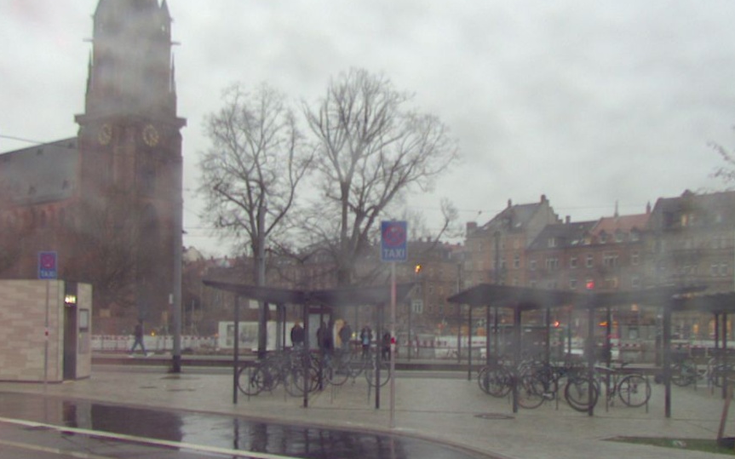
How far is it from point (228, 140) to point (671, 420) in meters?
56.2

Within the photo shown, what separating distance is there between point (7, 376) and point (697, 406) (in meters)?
17.4

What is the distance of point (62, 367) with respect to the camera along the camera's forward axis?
22658 mm

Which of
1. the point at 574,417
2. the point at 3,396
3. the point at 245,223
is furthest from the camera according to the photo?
the point at 245,223

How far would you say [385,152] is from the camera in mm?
70992

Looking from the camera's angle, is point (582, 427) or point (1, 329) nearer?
point (582, 427)

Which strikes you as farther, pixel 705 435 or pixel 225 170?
pixel 225 170

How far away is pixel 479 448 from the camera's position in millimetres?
11040

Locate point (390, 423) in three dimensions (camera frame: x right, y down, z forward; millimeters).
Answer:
(365, 3201, 14278)

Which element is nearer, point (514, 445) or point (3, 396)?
point (514, 445)

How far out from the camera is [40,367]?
72.8 feet

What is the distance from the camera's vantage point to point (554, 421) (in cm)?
1649

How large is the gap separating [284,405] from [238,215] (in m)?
45.6

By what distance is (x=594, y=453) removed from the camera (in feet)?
36.9

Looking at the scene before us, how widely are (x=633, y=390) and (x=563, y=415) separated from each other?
245cm

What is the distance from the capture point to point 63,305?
19.2 m

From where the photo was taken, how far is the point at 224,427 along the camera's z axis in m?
13.4

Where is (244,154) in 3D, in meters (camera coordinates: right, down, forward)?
(-9.58, -5.60, 65.44)

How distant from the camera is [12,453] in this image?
71.4ft

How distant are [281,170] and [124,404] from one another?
51.4m

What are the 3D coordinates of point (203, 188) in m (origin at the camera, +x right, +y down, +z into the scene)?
(-12.16, -2.92, 61.88)

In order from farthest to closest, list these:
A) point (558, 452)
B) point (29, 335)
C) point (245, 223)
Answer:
point (245, 223) → point (29, 335) → point (558, 452)

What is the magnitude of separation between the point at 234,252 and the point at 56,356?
39303mm
